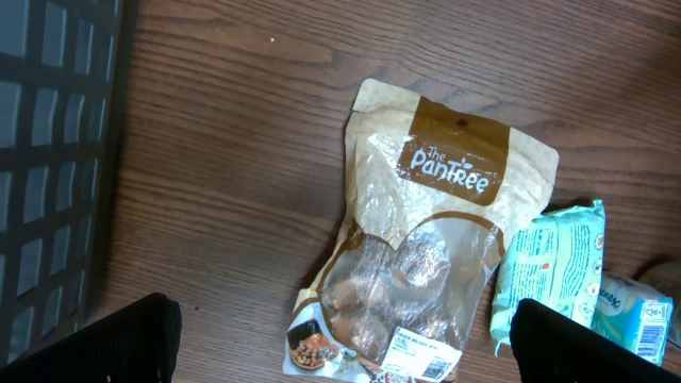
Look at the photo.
Between point column 164, row 140 and point column 54, row 261, the nearer to the camera turns out to be point column 54, row 261.
Between point column 87, row 157 and point column 273, row 77, the nearer to the camera turns out to be point column 87, row 157.
Point column 519, row 73 sits 25.8 cm from the camera.
Looking through the camera, point column 137, row 193 is about 25.8 cm away.
The depth at point column 112, row 307 is 27.1 cm.
The real-world distance between point column 112, row 307 and point column 519, row 73 is approximately 36.4 cm.
